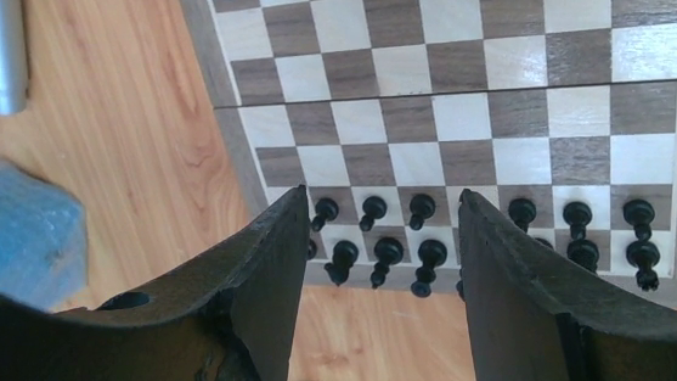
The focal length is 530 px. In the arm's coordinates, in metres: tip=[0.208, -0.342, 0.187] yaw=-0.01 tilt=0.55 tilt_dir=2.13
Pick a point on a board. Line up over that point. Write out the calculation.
Board: at (498, 76)
Where the gripper would land: (472, 58)
Gap right in the image ≈ 0.015 m
Gap up in the image ≈ -0.008 m
Image right, in the arm's axes = (cos(yaw), sin(yaw)) = (cos(-0.01), sin(-0.01)) = (1.000, -0.010)
Image up, in the arm's axes = (-sin(yaw), cos(yaw)) = (0.010, 1.000)
Move = gap right × image right + gap up × image up = 0.015 × (1.000, -0.010) + (-0.008) × (0.010, 1.000) = (0.015, -0.008) m
Goal = tip + move = (0.208, -0.342) + (0.015, -0.008) = (0.223, -0.350) m
Distance to move = √(0.015² + (-0.008)²) = 0.017 m
Lined up before moving (within 0.02 m)? 0.017 < 0.02, so yes
